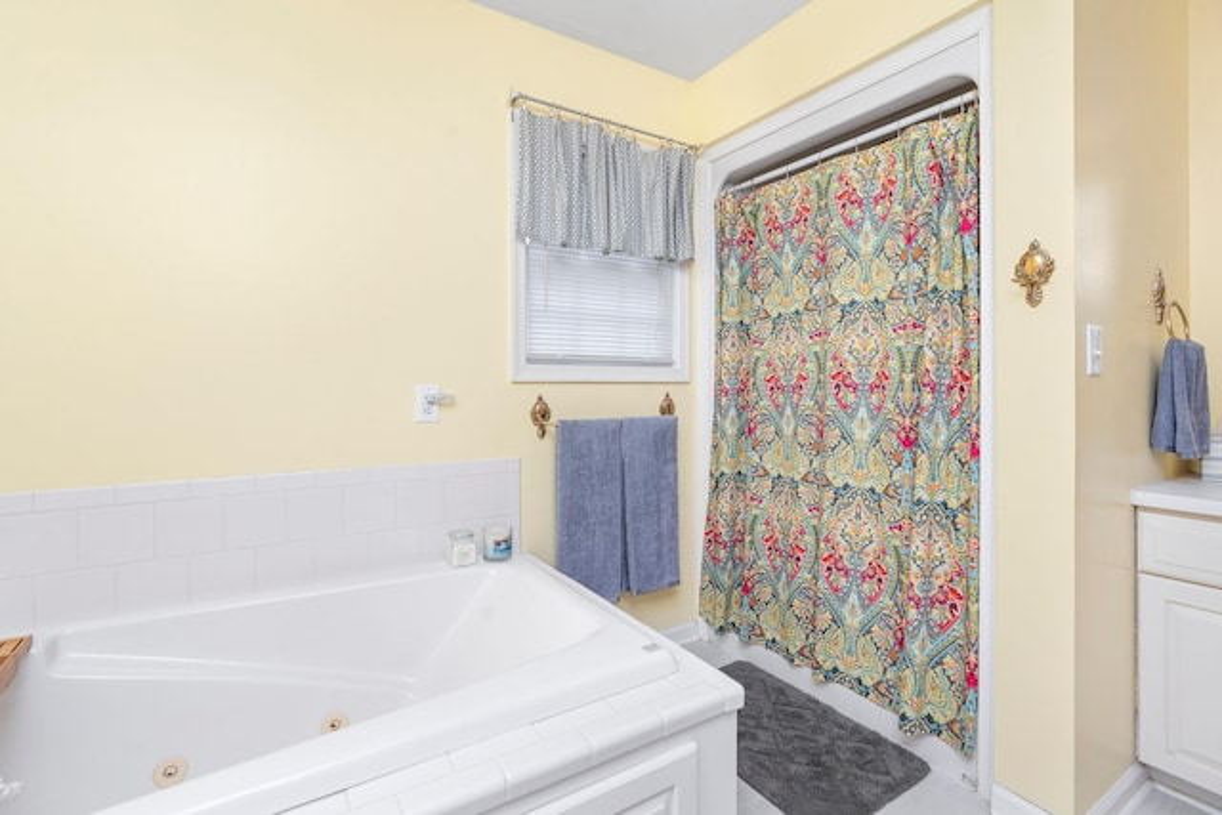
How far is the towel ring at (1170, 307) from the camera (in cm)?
166.4
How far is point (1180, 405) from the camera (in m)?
1.545
